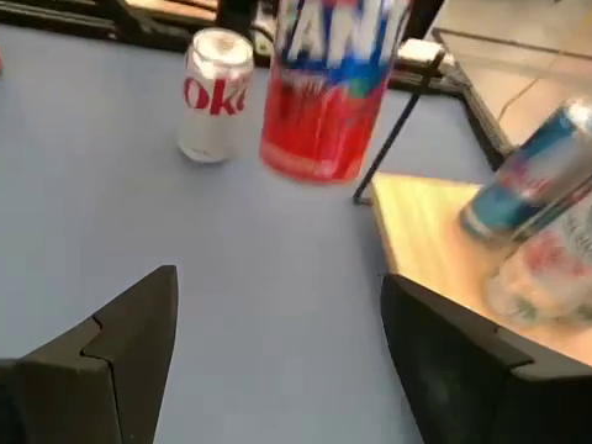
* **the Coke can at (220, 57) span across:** 5.7 centimetres.
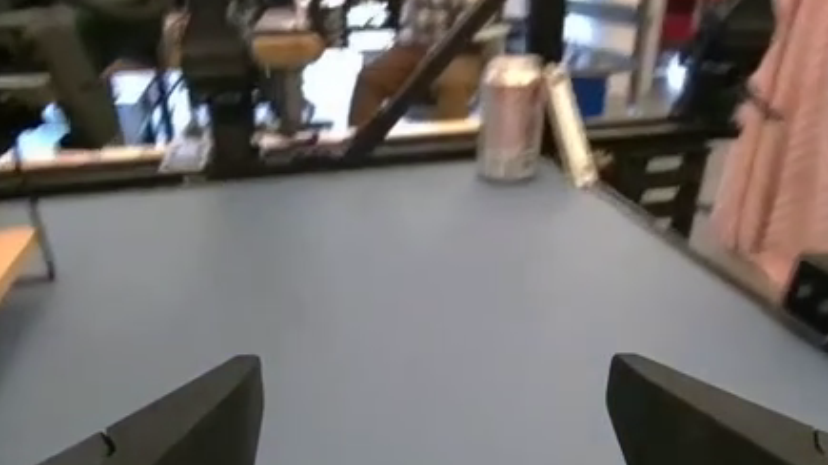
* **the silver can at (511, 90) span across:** 6.4 centimetres.
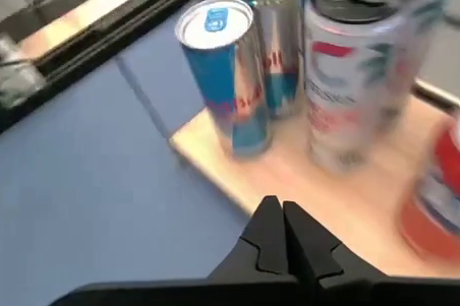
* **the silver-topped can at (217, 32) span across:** 4.8 centimetres.
